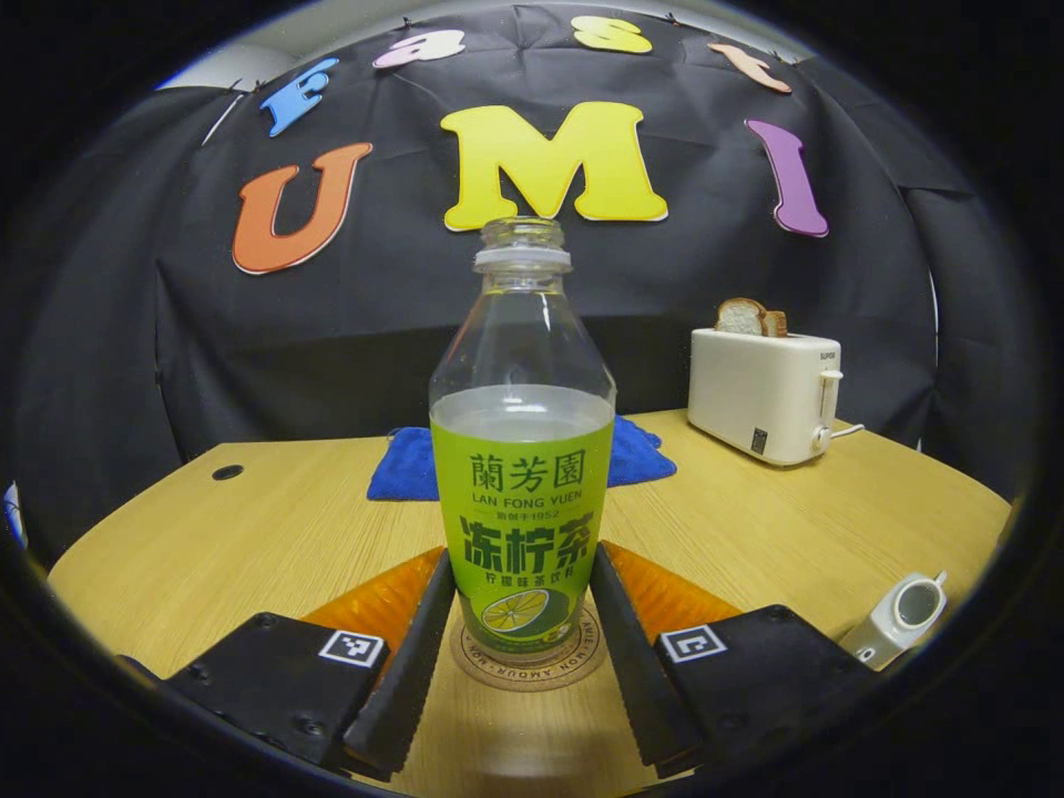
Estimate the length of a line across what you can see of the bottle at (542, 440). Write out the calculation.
Actual size: about 5.1 cm
Edges: (433, 440), (611, 440)
Apparent size = 611 - 433 = 178 px
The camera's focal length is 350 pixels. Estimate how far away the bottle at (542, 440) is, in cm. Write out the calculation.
Depth = focal length * actual size / apparent size = 350 * 5.1 / 178 = 10.0 cm
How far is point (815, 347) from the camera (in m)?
0.25
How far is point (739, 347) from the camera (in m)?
0.33
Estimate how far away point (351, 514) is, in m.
0.29
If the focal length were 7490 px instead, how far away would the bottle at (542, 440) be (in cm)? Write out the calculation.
Depth = focal length * actual size / apparent size = 7490 * 5.1 / 178 = 214.6 cm
